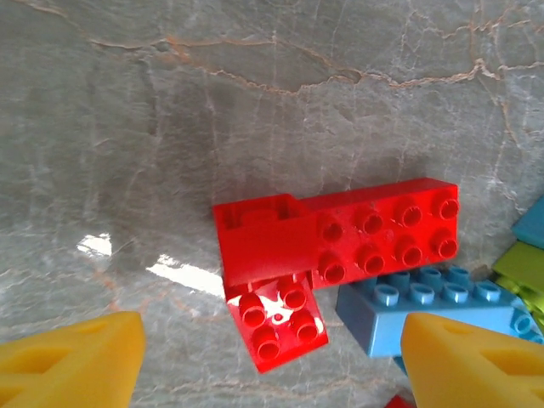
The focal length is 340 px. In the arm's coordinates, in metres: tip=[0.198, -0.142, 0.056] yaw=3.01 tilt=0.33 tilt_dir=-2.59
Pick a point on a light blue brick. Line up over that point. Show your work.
Light blue brick: pixel (425, 302)
Where the gripper would land: (252, 283)
Error right in the picture ≈ 0.066 m
Error up in the picture ≈ -0.013 m
Picture right, in the arm's axes = (cos(yaw), sin(yaw)) = (cos(3.01), sin(3.01)) = (-0.991, 0.131)
Picture up, in the arm's axes = (-sin(yaw), cos(yaw)) = (-0.131, -0.991)
Move = error right × picture right + error up × picture up = 0.066 × (-0.991, 0.131) + (-0.013) × (-0.131, -0.991) = (-0.064, 0.022) m
Target = tip + move = (0.198, -0.142) + (-0.064, 0.022) = (0.134, -0.120) m
Length of the move = √((-0.064)² + 0.022²) = 0.068 m
Lined up to begin with (within 0.02 m)? 0.068 ≥ 0.02, so no
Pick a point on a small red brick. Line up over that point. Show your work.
Small red brick: pixel (276, 319)
Where the gripper would land: (252, 283)
Error right in the picture ≈ 0.009 m
Error up in the picture ≈ -0.017 m
Picture right, in the arm's axes = (cos(yaw), sin(yaw)) = (cos(3.01), sin(3.01)) = (-0.991, 0.131)
Picture up, in the arm's axes = (-sin(yaw), cos(yaw)) = (-0.131, -0.991)
Move = error right × picture right + error up × picture up = 0.009 × (-0.991, 0.131) + (-0.017) × (-0.131, -0.991) = (-0.007, 0.018) m
Target = tip + move = (0.198, -0.142) + (-0.007, 0.018) = (0.191, -0.124) m
Length of the move = √((-0.007)² + 0.018²) = 0.019 m
Lined up to begin with (within 0.02 m)? 0.019 < 0.02, so yes
